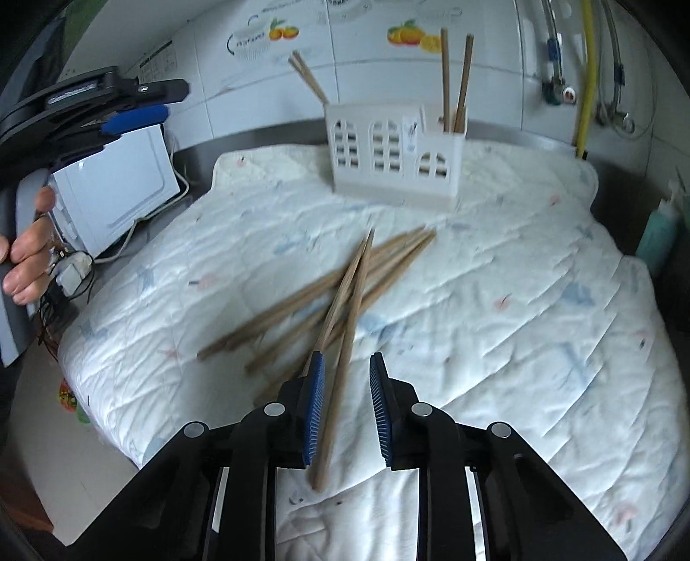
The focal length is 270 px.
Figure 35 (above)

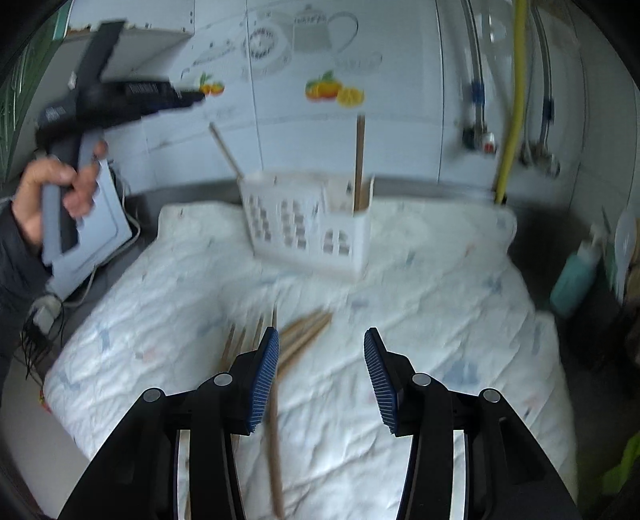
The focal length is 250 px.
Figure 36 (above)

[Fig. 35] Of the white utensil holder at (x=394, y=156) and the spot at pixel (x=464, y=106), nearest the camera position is the spot at pixel (x=464, y=106).
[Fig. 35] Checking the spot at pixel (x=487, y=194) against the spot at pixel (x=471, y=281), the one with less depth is the spot at pixel (x=471, y=281).
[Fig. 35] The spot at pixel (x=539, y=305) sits 18.6 cm from the camera.
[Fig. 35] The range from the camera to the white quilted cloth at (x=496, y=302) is 19.6 cm.
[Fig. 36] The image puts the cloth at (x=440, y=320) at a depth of 28.1 cm.
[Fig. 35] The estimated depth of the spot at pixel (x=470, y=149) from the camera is 35.1 cm.
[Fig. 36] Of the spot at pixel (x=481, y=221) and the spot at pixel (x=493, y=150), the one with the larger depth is the spot at pixel (x=481, y=221).
